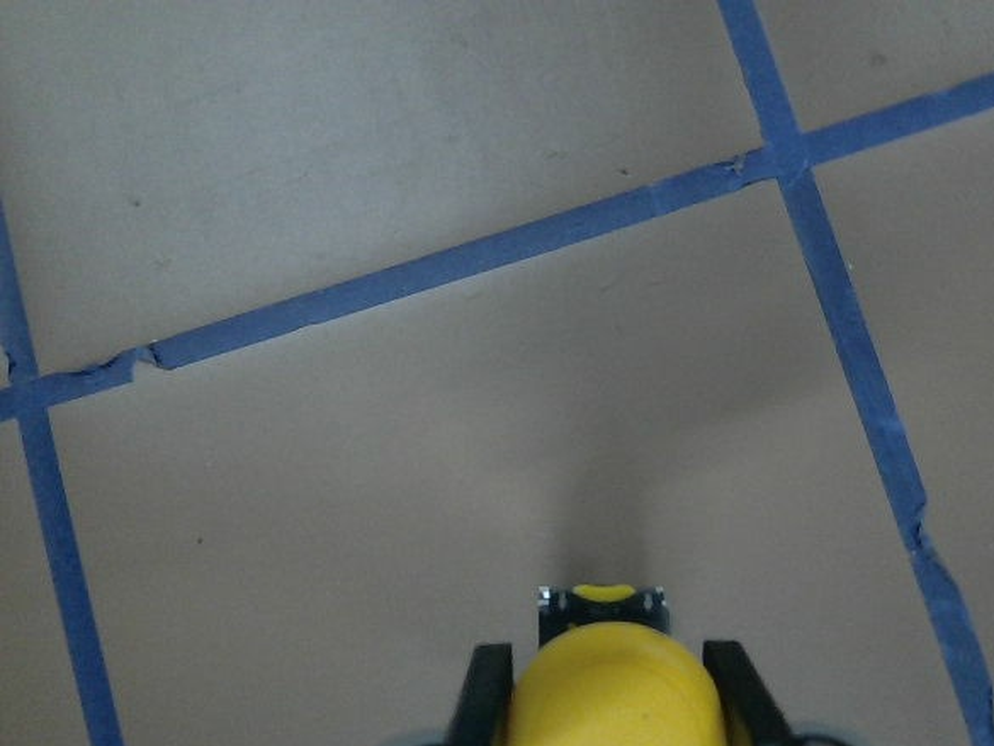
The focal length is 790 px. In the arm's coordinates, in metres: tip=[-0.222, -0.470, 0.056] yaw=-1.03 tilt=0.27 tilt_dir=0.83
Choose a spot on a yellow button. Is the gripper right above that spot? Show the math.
Yellow button: pixel (617, 723)
Spot straight below the gripper: (605, 692)
Gap right in the image ≈ 0.002 m
Gap up in the image ≈ 0.000 m
Image right, in the arm's axes = (cos(yaw), sin(yaw)) = (cos(-1.03), sin(-1.03)) = (0.515, -0.857)
Image up, in the arm's axes = (-sin(yaw), cos(yaw)) = (0.857, 0.515)
Move = gap right * image right + gap up * image up = 0.002 * (0.515, -0.857) + 0.000 * (0.857, 0.515) = (0.001, -0.002) m
New position = tip + move = (-0.222, -0.470) + (0.001, -0.002) = (-0.221, -0.472) m
Distance to move = sqrt(0.001^2 + (-0.002)^2) = 0.002 m
Lined up (within 0.02 m)? 0.002 < 0.02, so yes
